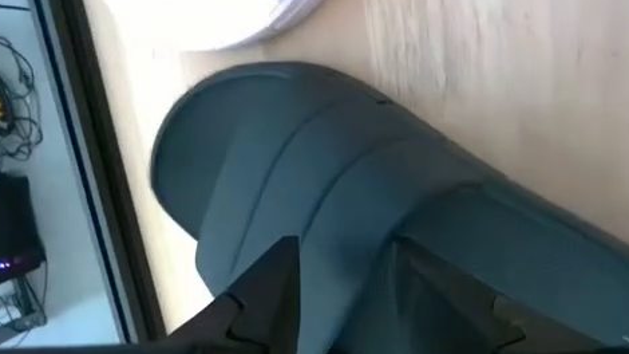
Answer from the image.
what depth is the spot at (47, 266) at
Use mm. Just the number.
2048

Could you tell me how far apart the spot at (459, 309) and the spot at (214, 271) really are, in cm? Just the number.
10.2

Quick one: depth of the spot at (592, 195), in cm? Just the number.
13.6

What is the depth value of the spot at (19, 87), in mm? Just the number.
1771

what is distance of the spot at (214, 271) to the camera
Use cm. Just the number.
15.2

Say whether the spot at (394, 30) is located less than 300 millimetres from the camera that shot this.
yes

